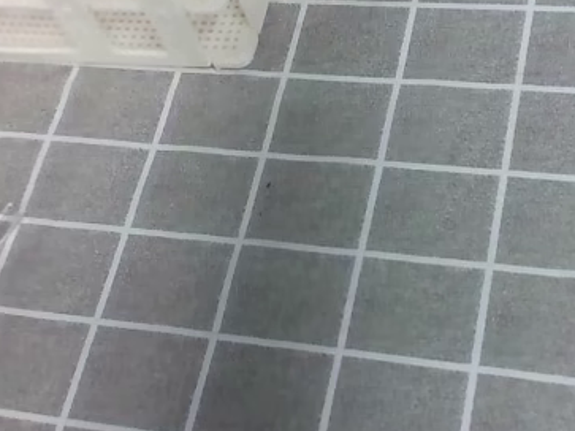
Based on this photo, what's the distance between the surface at x=495, y=159 and the surface at x=27, y=22? (in centimetres) Leave out the unit.
=> 20.6
Distance of the surface at x=255, y=8 from the lens? (in centimetres) Leave out the unit.
=> 40.0
Find the distance between the surface at x=371, y=355 and the camera. (in centimetres) Leave out the unit.
=> 32.7
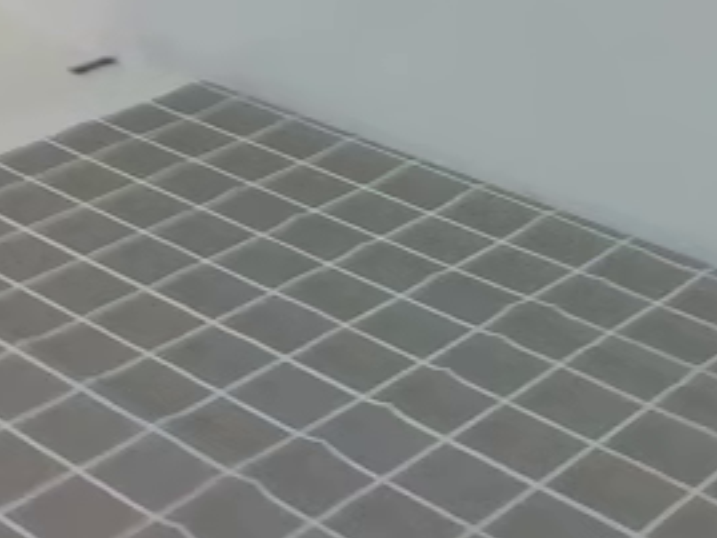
Based on this photo, what's the distance between the surface at x=667, y=182 and the surface at x=153, y=475? (in centimetres) Leave out the unit.
=> 31.3
Distance of the surface at x=65, y=134 from the lens? (in centimetres) Leave out the unit.
=> 95.2
Find the distance between the surface at x=694, y=43 and the camera. (in centimetres) Leave out the unit.
=> 76.6
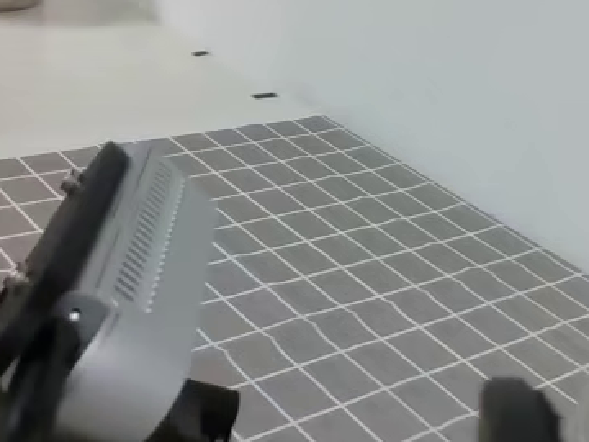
Based on this photo, what's the distance between the surface at x=388, y=48 and the surface at x=413, y=411? (in centimetres) Leave out the unit.
=> 48.8
Distance of the surface at x=143, y=123 from the lens? (in centimetres) Leave out the unit.
=> 102.8
Find the distance between the surface at x=229, y=175 and the camera. (in centimetres) Leave out the unit.
=> 93.4
